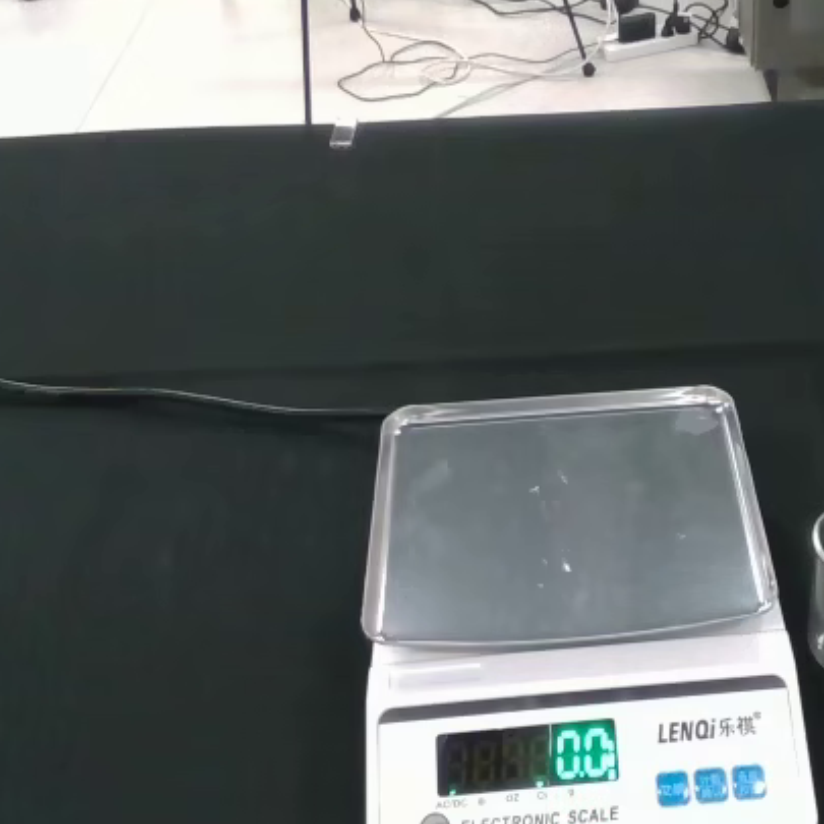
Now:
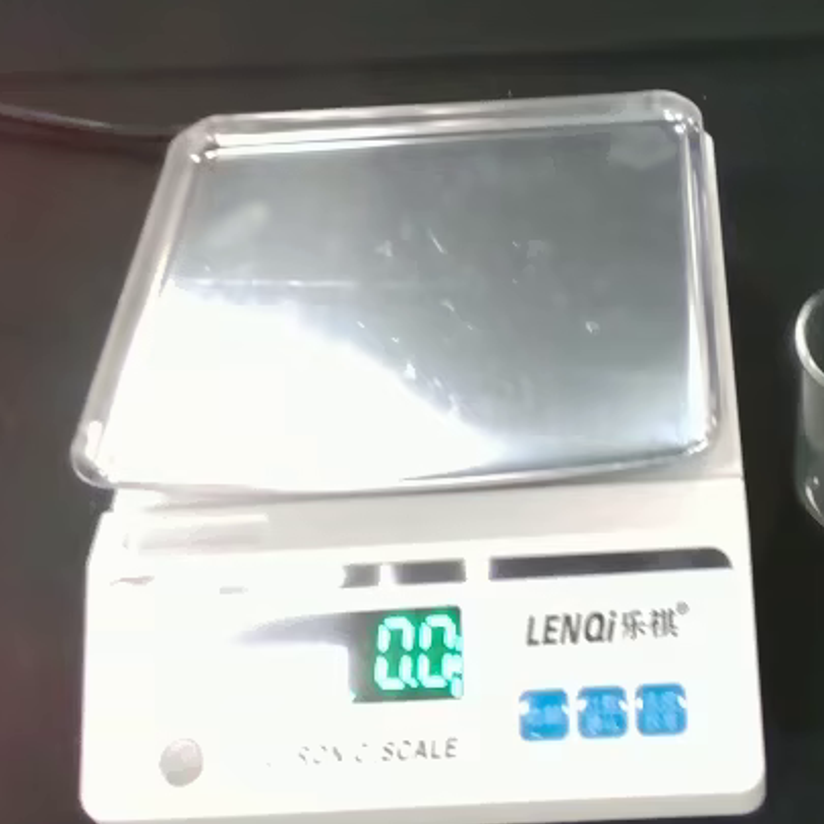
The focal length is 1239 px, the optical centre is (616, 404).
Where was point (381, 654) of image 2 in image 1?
[559, 755]
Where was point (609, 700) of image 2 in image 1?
[715, 777]
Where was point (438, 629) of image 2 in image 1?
[596, 737]
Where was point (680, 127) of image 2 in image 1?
[719, 408]
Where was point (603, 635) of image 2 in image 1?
[707, 735]
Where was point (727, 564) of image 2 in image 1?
[783, 685]
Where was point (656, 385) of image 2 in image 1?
[725, 572]
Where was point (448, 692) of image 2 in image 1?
[607, 778]
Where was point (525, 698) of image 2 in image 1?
[660, 778]
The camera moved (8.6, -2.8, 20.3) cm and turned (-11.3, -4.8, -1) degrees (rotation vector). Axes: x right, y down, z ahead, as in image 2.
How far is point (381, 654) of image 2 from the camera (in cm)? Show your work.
Match in image 1: (559, 755)
Lens distortion: small
With the camera's turn undone = (559, 755) rotated by (11.3, 4.8, 1) degrees = (660, 502)
Disparity in x = 660 - 381 = 279 px
Pixels from centre = 660 - 616 = 44 px
Depth = (focal length × move right - pixels from centre × move ahead) / disparity = (1239 × 8.6 - 44 × 20.3) / 279 = (10655.4 - 893.2) / 279 = 9762.2 / 279 = 35.0 cm
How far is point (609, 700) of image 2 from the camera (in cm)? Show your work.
Match in image 1: (715, 777)
Lens distortion: small
With the camera's turn undone = (715, 777) rotated by (11.3, 4.8, 1) degrees = (811, 527)
Disparity in x = 811 - 609 = 202 px
Pixels from centre = 811 - 616 = 195 px
Depth = (focal length × move right - pixels from centre × move ahead) / disparity = (1239 × 8.6 - 195 × 20.3) / 202 = (10655.4 - 3958.5) / 202 = 6696.9 / 202 = 33.2 cm
